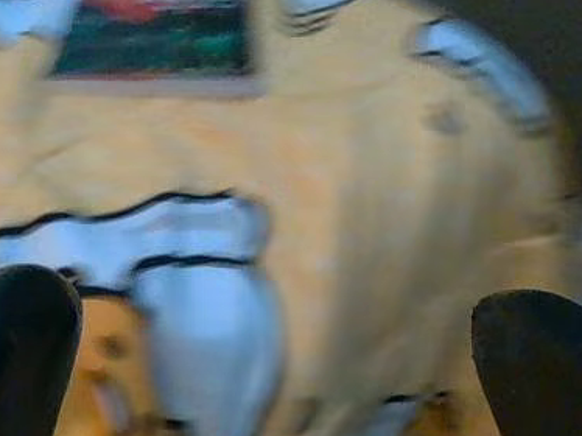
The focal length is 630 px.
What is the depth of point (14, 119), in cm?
37.7
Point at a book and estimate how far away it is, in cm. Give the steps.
Location: (157, 22)
Endpoints: (70, 28), (248, 28)
Size in the image = 248 - 70 = 178 px
Actual size ≈ 13.2 cm
Distance = focal length × actual size / size in the image = 630 × 13.2 / 178 = 46.7 cm
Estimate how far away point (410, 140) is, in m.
0.42
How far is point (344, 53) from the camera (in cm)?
46.5
